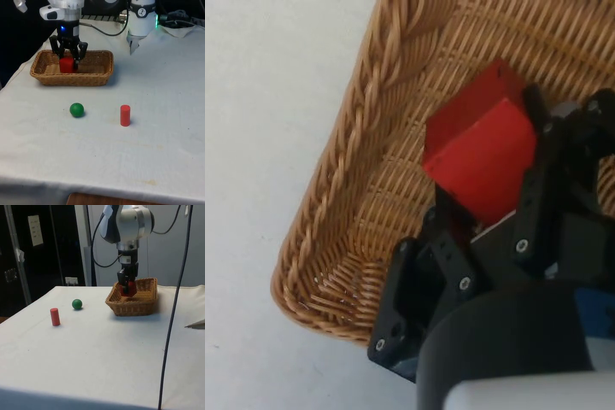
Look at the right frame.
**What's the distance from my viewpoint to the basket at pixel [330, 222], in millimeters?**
297 mm.

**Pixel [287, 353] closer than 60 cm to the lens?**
Yes.

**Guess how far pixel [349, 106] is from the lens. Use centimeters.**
24.2 cm.

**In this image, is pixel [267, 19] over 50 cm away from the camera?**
No.

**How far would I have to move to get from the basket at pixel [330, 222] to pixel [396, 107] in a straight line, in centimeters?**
7.5 cm.

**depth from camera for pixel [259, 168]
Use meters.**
0.334 m.

